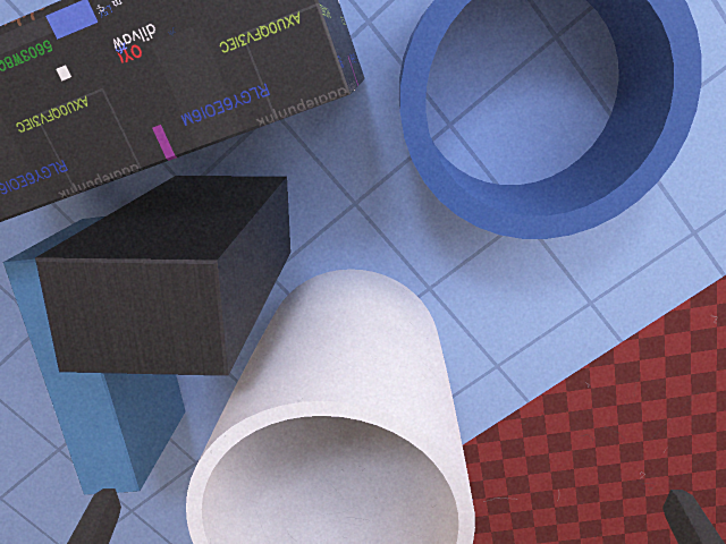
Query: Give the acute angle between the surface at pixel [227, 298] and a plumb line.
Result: 0°
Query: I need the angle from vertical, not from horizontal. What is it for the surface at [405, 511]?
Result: 1°
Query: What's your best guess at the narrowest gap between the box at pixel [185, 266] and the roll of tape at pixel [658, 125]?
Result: 0.05 metres
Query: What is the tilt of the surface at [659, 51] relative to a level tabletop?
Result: 90°
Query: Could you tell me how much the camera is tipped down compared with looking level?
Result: 69°
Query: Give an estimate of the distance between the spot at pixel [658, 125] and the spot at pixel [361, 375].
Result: 0.12 metres
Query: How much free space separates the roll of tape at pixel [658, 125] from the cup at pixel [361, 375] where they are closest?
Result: 0.05 metres
